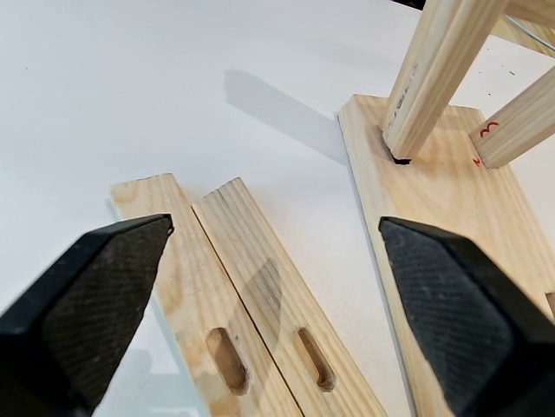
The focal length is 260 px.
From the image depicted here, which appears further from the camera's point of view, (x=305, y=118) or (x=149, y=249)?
(x=305, y=118)

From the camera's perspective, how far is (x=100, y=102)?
184 mm

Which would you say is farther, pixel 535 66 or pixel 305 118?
pixel 535 66

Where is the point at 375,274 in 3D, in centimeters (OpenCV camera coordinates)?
(6.8, 4.1, 17.9)

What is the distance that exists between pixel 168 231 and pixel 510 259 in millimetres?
222

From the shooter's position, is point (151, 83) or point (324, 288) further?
point (151, 83)

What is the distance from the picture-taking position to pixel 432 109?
0.510 feet

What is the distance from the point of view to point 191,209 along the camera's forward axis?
147 mm

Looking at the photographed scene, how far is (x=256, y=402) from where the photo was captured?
0.381 feet

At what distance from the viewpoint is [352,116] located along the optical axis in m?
0.212

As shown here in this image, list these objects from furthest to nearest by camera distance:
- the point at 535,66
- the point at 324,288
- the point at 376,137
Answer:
the point at 535,66 > the point at 376,137 > the point at 324,288

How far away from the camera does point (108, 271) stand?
6.3cm

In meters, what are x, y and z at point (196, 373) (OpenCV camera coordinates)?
(-0.035, 0.070, 0.116)

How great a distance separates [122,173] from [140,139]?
0.093ft

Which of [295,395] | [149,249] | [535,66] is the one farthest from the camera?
[535,66]

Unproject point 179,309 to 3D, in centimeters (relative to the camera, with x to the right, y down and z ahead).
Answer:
(-4.6, 4.5, 12.5)

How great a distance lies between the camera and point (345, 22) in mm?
299

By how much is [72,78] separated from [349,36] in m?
0.268

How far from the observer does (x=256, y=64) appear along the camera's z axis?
0.236 metres

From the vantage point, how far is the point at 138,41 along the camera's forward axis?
21.5 centimetres

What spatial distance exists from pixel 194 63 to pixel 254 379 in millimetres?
231

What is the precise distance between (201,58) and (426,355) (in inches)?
9.87

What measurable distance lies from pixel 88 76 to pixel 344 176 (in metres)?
0.203
